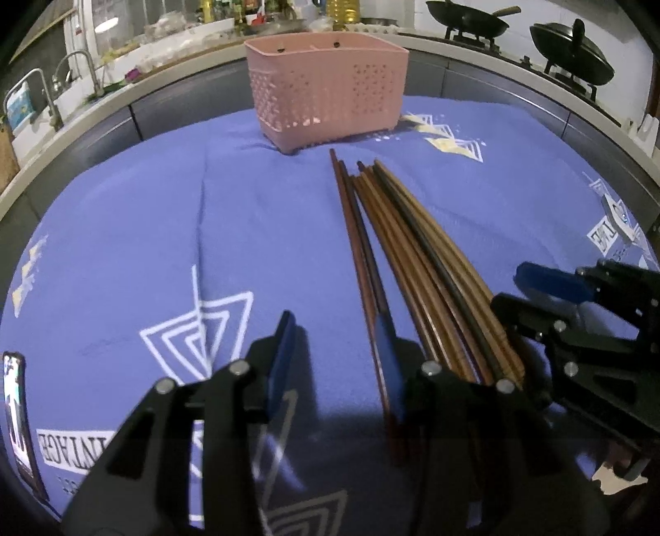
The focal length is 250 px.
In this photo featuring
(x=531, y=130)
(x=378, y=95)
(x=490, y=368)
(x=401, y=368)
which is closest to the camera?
(x=401, y=368)

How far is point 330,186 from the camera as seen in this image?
0.669ft

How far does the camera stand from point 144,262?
6.22 inches

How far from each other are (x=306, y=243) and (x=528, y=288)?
0.158 m

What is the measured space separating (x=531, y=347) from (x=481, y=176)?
17.9 centimetres

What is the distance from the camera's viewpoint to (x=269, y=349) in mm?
92

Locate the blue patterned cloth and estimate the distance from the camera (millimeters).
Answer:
(123, 247), 167 millimeters

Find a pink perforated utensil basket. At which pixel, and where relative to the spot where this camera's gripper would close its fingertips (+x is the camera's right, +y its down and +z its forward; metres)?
(325, 90), offset (-0.007, -0.194, 0.071)

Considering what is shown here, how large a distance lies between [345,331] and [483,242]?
0.125m

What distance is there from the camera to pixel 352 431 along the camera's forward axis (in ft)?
0.343

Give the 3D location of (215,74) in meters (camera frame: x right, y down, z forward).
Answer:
(-0.310, -0.490, 0.484)

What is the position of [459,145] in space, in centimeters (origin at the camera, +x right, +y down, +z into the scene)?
(15.3, -14.0, 26.0)

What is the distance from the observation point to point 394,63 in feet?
0.672

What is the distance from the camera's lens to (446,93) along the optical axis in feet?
1.909

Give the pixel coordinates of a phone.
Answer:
[16, 412]

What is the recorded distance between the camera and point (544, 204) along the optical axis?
7.99 inches

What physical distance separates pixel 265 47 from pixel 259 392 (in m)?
0.313

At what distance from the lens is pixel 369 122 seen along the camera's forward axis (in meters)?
0.252

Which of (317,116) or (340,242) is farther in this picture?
(317,116)

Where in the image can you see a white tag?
[614, 215]

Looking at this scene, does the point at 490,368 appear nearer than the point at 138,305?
Yes
